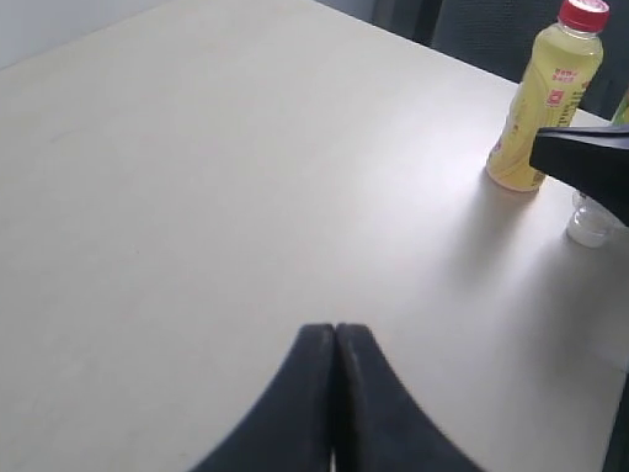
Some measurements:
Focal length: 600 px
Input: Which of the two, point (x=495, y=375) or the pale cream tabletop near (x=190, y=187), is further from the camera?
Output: pale cream tabletop near (x=190, y=187)
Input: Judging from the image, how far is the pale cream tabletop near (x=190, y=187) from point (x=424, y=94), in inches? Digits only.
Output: 13.3
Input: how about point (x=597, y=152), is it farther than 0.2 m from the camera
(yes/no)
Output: Yes.
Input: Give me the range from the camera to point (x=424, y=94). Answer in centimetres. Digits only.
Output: 75.8
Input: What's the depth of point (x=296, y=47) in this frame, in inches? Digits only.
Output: 31.7
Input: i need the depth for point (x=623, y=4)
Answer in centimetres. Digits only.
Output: 95.1
